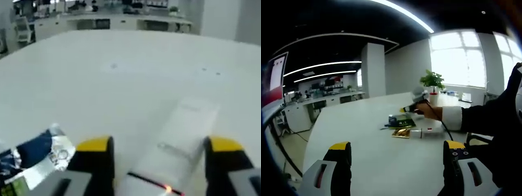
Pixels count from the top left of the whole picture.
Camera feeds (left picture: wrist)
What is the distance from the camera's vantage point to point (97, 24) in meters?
2.832

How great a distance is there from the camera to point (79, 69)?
1.030ft

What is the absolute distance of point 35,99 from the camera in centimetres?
21.2

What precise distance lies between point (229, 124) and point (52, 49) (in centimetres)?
53.9

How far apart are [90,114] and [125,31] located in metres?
0.669

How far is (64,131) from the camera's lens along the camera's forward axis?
0.160 m

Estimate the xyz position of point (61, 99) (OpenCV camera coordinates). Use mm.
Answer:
(-107, 6, 215)

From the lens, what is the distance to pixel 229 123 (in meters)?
0.161

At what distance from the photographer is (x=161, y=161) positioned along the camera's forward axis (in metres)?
0.094

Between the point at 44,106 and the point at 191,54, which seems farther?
the point at 191,54

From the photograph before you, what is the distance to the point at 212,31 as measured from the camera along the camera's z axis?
2051 millimetres

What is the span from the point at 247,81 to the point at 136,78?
244mm

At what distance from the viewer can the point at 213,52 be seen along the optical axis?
1.425ft

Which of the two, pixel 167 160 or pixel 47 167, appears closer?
pixel 167 160

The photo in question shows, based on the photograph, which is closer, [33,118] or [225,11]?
[33,118]

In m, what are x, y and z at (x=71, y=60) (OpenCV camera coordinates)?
(-0.155, -0.090, 0.360)

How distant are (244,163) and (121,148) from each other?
11.1 cm
